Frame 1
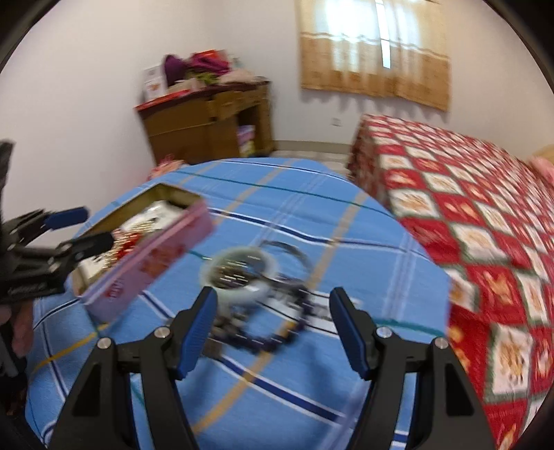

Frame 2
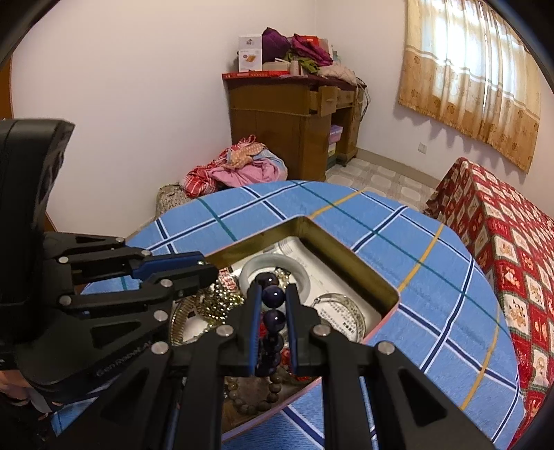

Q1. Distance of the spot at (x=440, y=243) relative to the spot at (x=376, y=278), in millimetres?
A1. 181 millimetres.

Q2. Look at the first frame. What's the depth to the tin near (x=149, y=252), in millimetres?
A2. 202 millimetres.

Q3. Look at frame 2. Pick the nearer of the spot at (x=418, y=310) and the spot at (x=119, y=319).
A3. The spot at (x=119, y=319).

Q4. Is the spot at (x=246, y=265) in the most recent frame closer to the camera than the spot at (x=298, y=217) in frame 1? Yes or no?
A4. Yes.

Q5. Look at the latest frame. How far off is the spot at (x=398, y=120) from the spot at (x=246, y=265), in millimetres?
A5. 2088 millimetres.

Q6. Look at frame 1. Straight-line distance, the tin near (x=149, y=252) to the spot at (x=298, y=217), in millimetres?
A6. 180 millimetres.

